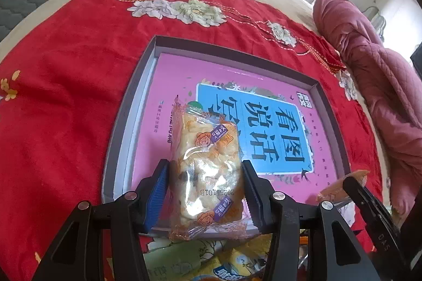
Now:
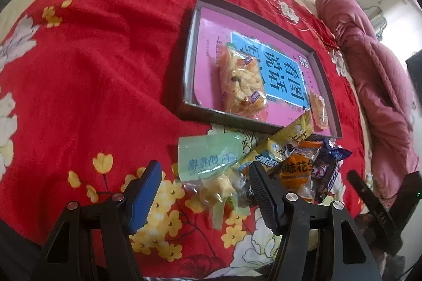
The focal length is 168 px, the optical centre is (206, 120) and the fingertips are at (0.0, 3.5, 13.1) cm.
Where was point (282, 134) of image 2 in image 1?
[251, 248]
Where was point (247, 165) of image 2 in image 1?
[202, 278]
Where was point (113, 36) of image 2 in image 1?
[56, 113]
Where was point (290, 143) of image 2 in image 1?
[263, 258]
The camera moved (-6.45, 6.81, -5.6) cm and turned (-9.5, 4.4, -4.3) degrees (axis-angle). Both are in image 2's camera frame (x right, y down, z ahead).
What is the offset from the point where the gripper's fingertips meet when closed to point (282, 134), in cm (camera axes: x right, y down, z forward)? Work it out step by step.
In image 1: (251, 248)
Lens distortion: too large to triangulate
Depth ~ 17.3 cm
Right of the camera ~ 8.5 cm
Down from the camera ~ 1.6 cm
From the fingertips = (right, down, depth) - fingertips = (8.5, 1.6, 17.3) - (0.0, 3.5, 13.1) = (8.5, -1.9, 4.2) cm
Between the fingers? no
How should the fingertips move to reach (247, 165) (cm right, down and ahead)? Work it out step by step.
In image 1: (202, 278)
Lens distortion: too large to triangulate
Depth ~ 17.2 cm
Right of the camera ~ 4.4 cm
Down from the camera ~ 4.9 cm
From the fingertips = (right, down, depth) - fingertips = (4.4, 4.9, 17.2) - (0.0, 3.5, 13.1) = (4.4, 1.4, 4.1) cm
Between the fingers? no
